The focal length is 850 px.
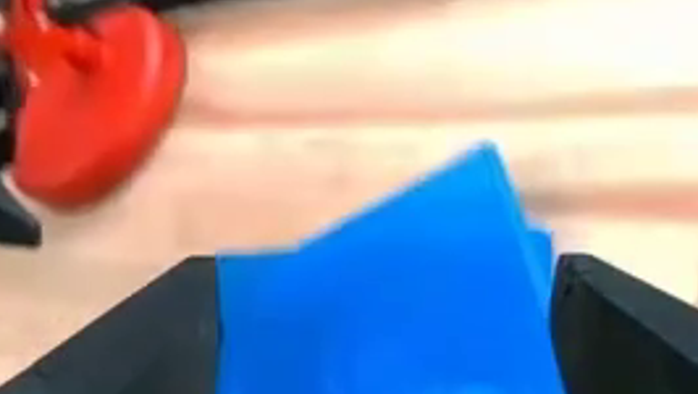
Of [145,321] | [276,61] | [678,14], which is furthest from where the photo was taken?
[276,61]

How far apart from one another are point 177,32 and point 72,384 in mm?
528

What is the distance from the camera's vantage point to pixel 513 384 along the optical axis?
0.28m

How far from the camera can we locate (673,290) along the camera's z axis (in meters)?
0.30

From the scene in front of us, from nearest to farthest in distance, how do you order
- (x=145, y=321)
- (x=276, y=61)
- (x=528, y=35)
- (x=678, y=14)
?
(x=145, y=321) → (x=678, y=14) → (x=528, y=35) → (x=276, y=61)

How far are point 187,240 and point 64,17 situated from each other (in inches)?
10.06

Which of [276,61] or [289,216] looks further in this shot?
[276,61]

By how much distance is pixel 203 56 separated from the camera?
0.54 meters

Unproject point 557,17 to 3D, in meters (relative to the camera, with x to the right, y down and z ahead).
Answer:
(0.093, -0.081, 0.381)

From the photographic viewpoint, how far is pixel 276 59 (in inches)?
19.34

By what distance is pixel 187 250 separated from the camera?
1.505 ft

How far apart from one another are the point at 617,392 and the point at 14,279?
0.52 m

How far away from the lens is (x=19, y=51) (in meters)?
0.52

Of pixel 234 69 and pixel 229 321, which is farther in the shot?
pixel 234 69

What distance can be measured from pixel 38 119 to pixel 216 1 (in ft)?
0.48

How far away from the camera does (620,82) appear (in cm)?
34.5

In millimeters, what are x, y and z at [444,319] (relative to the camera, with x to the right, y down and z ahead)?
(34, 43, 312)

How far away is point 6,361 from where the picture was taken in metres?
0.51

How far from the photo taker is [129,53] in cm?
54.3

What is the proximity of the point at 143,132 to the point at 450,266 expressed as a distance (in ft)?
0.86

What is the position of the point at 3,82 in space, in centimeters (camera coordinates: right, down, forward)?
(-16.6, -5.5, 39.7)

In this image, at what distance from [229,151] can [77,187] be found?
0.364 ft

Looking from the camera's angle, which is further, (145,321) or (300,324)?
(300,324)
